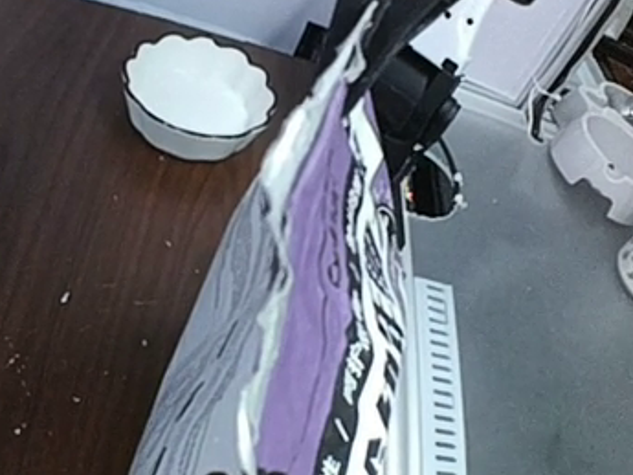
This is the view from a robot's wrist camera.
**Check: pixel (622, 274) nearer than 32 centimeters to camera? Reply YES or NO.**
NO

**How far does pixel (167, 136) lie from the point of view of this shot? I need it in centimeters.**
The depth is 50 centimeters.

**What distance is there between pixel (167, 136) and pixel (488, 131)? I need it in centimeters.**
About 41 centimeters.

